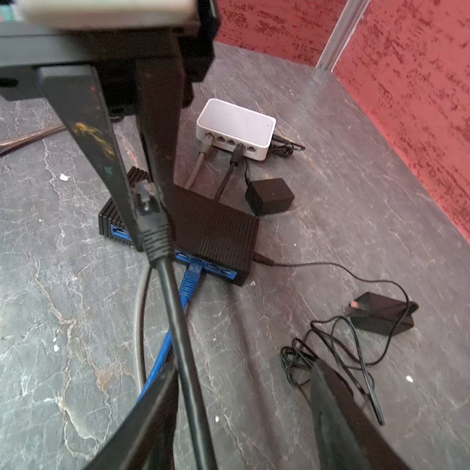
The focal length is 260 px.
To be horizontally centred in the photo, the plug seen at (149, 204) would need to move right.
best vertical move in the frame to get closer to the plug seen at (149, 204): up
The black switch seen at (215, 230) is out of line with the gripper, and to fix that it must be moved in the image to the right.
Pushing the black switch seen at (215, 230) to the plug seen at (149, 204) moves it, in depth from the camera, closer
